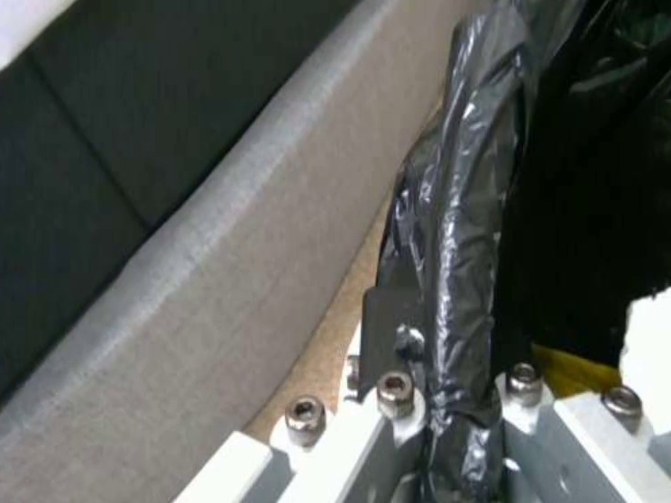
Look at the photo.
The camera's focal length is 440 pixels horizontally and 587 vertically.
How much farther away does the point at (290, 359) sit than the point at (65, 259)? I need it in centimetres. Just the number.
17.1
